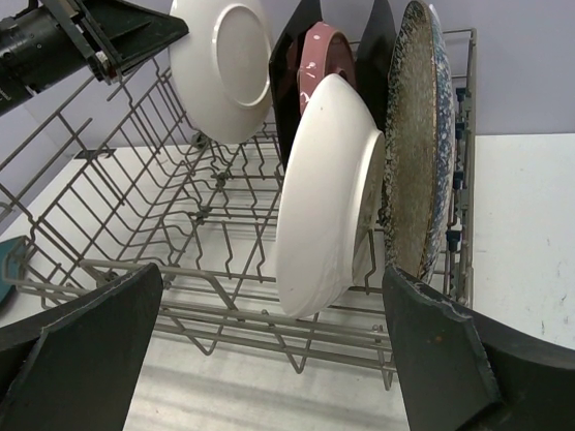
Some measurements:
Compute the depth of the spot at pixel (256, 120) in camera coordinates. Measure in mm. Answer: 515 mm from the camera.
What is the distance between the camera and the spot at pixel (150, 406), in mm? Answer: The camera is 455 mm from the spot at pixel (150, 406).
Give the depth of the spot at pixel (375, 157) relative to the camera. Measure in mm. Answer: About 282 mm from the camera.
Figure out whether the spot at pixel (194, 366) or the spot at pixel (492, 341) is nearer the camera. Answer: The spot at pixel (492, 341) is nearer.
camera to the spot at pixel (81, 280) distance pls
Measure in mm. Answer: It's about 636 mm away.
Distance, the spot at pixel (81, 280) to the spot at pixel (150, 406), in mm? Answer: Best guess: 274 mm.
What's the depth to the spot at pixel (54, 294), in mm? Answer: 445 mm or so.
